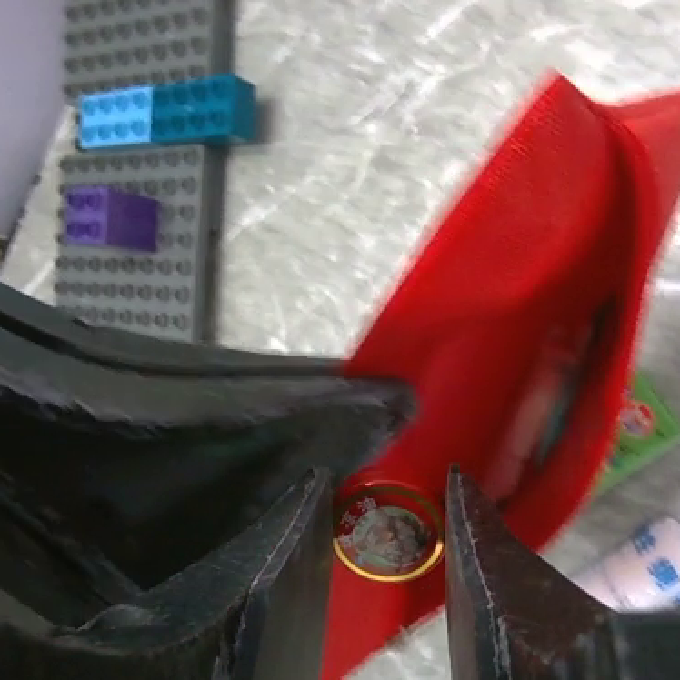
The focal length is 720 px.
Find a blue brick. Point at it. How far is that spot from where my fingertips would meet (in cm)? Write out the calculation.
Where the fingertips would meet: pixel (389, 485), depth ~ 14.9 cm
Blue brick: pixel (113, 117), depth ~ 43.0 cm
Forward = object depth - fingertip depth = 43.0 - 14.9 = 28.1 cm
Right of the fingertips ~ -17.7 cm
Down from the fingertips ~ -18.7 cm
Distance = sqrt(forward**2 + right**2 + down**2) = sqrt(28.1**2 + (-17.7)**2 + (-18.7)**2) = 38.1 cm
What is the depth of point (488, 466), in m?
0.198
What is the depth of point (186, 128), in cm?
40.3
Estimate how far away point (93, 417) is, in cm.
11.0
